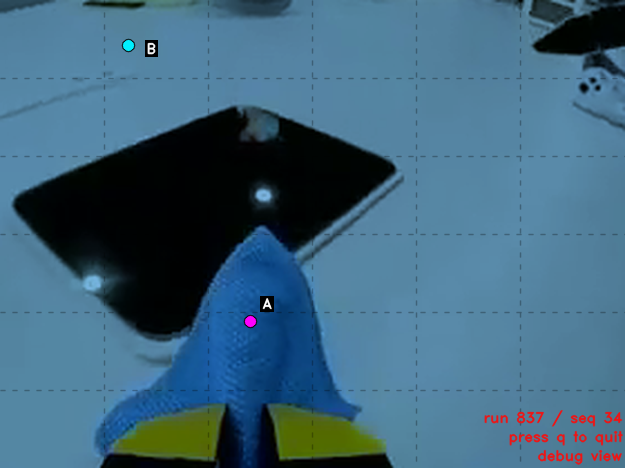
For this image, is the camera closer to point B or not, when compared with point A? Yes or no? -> no
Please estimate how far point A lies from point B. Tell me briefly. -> Around 54.8 cm.
